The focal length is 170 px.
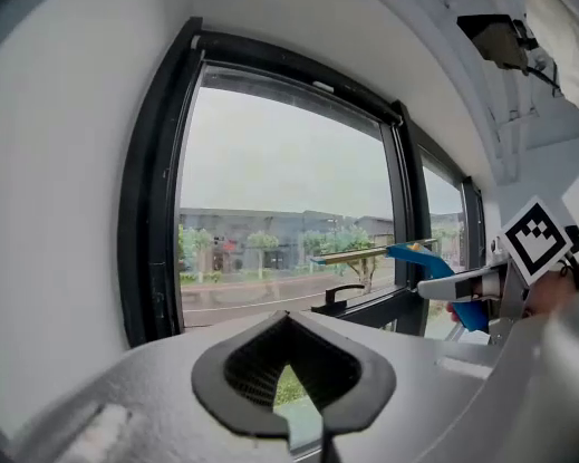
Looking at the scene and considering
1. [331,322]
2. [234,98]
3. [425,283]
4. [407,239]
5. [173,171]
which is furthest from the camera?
[407,239]

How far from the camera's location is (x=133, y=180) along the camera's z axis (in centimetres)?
20.1

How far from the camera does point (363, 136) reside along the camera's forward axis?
0.62 meters

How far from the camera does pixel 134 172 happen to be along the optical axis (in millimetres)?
202

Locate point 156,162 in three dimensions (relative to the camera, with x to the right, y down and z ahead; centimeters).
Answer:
(-23.3, -12.3, 23.6)

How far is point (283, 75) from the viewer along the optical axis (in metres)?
0.39

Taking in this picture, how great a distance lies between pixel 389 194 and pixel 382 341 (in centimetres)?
73.7

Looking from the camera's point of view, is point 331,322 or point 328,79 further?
point 328,79

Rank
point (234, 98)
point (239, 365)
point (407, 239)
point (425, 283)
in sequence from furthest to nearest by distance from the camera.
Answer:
point (407, 239)
point (234, 98)
point (425, 283)
point (239, 365)

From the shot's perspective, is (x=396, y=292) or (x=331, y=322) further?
(x=396, y=292)

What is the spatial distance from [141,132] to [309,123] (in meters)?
0.49

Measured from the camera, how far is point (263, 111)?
1.472 feet

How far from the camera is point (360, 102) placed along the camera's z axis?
502mm

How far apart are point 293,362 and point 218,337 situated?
0.06m

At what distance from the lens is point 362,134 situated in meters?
0.62

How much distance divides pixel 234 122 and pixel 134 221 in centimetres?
36.8

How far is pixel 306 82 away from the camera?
41.7cm

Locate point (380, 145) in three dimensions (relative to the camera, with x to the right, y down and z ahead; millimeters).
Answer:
(422, -394, 674)

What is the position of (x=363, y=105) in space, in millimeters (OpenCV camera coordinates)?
(278, -469, 515)

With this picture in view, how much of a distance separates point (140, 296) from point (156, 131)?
28.9cm

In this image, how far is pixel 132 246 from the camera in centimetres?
19.8

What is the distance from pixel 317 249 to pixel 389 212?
15.71 inches

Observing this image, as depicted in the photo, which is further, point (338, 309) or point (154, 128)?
point (338, 309)
